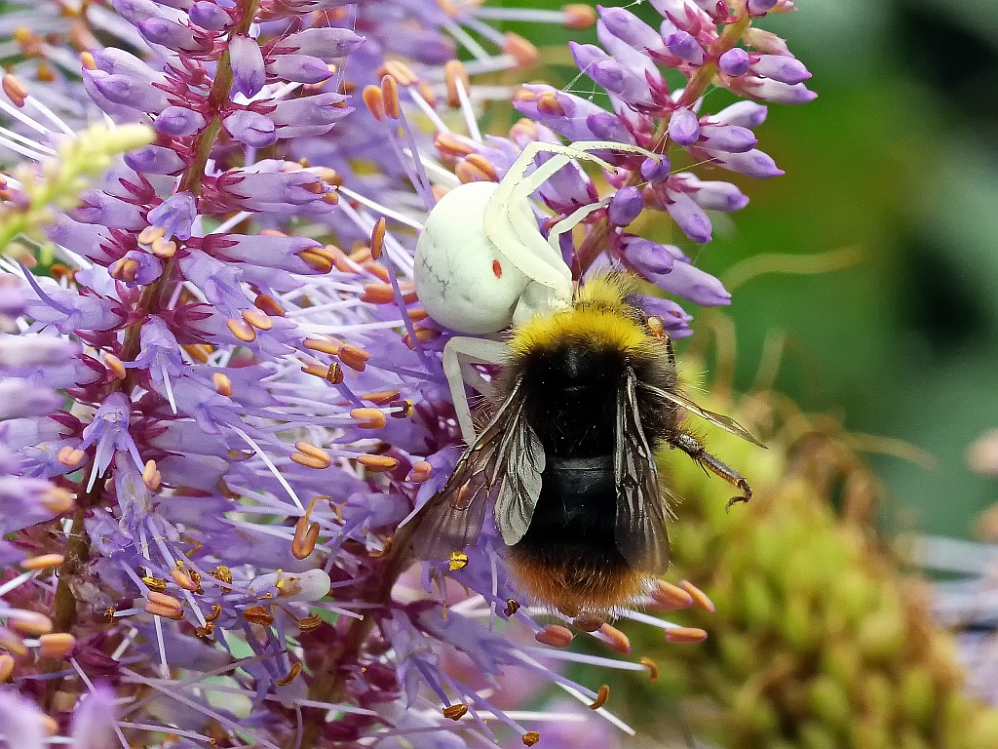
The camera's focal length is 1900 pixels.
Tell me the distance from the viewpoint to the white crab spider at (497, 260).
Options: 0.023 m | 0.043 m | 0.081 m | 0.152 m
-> 0.081 m
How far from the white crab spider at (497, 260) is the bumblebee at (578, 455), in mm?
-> 9 mm
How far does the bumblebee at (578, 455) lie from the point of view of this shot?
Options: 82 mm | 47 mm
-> 82 mm
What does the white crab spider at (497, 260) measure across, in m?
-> 0.007 m
